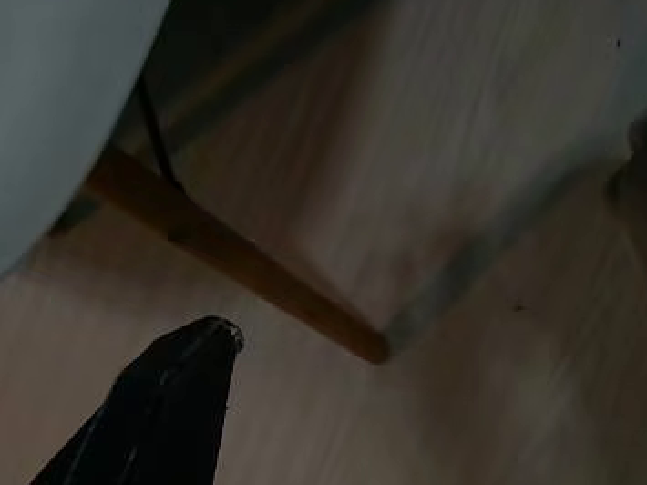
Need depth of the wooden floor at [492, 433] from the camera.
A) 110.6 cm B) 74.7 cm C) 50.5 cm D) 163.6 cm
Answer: C
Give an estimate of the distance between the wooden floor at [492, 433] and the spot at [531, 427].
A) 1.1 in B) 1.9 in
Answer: A
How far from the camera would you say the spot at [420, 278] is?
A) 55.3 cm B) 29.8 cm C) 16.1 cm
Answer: A
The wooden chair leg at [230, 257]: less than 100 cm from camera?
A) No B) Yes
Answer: B
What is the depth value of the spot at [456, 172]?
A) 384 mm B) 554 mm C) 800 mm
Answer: B
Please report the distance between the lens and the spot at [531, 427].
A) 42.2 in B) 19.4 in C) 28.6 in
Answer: B
